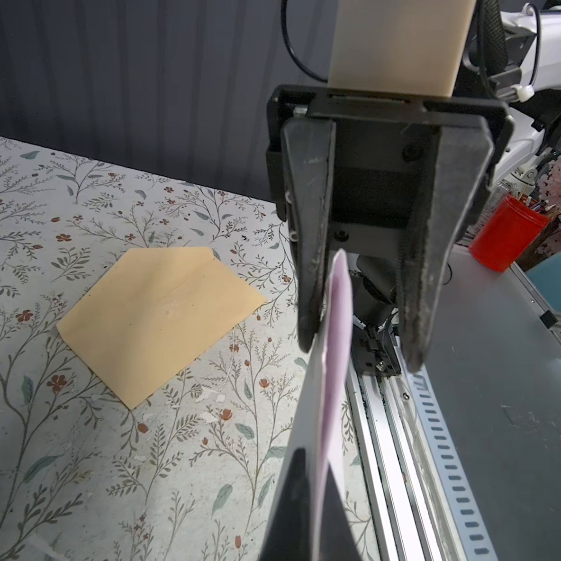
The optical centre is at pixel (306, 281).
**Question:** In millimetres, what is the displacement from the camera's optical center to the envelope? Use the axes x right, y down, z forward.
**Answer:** (-187, 36, 397)

